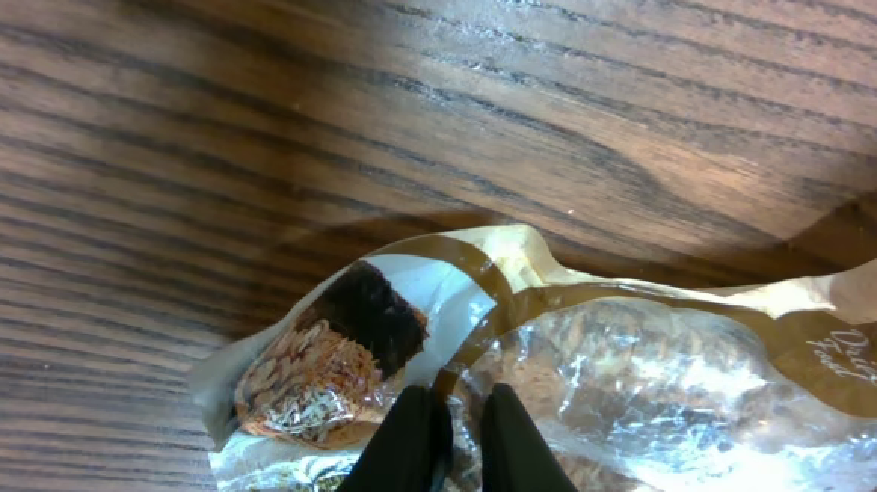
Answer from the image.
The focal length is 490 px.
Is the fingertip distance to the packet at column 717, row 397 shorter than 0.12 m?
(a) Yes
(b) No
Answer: a
